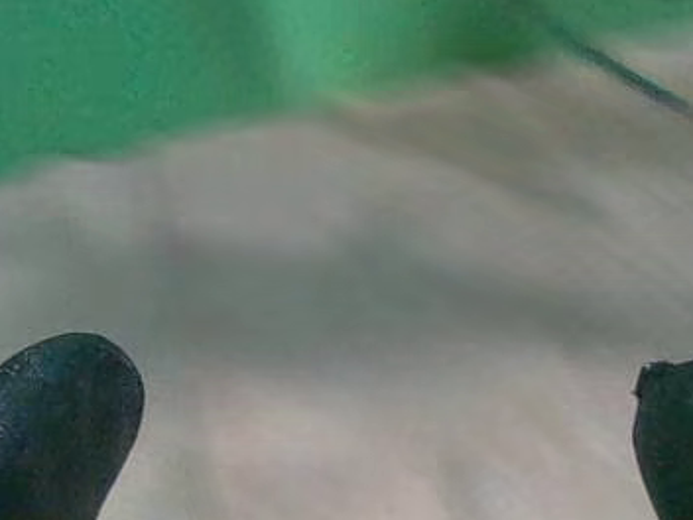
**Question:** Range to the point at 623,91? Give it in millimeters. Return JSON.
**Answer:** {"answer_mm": 407}

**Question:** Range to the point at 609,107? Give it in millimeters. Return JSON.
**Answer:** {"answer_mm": 397}

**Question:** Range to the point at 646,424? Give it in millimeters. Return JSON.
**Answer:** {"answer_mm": 99}

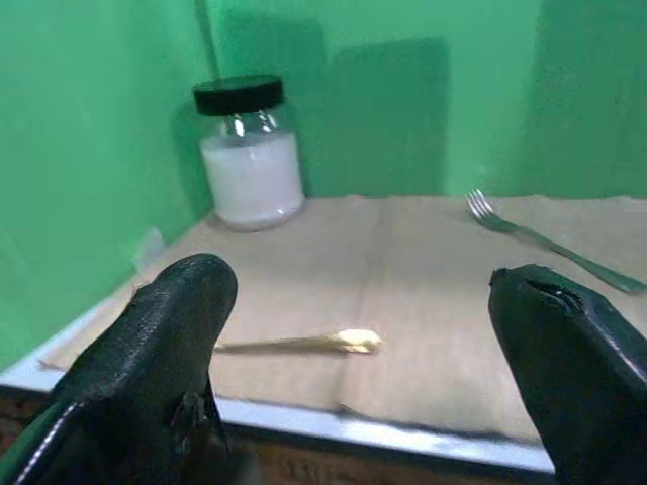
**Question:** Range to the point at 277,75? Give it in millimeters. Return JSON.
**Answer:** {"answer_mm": 492}

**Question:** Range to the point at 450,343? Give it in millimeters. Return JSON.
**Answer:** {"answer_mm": 288}

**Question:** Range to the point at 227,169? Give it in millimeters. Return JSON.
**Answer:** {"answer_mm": 464}

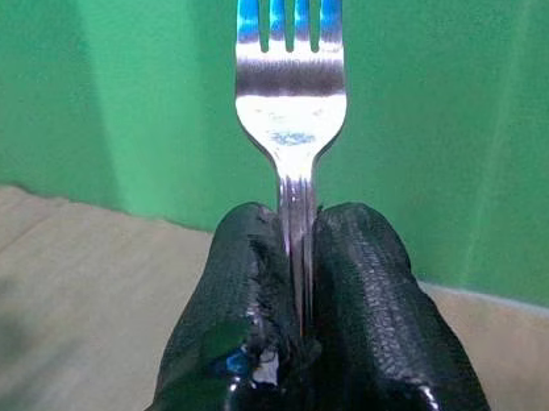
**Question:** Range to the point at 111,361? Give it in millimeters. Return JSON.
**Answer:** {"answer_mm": 306}

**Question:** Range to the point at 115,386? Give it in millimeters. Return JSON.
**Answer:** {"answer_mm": 292}

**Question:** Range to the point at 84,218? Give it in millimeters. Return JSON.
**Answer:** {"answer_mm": 423}

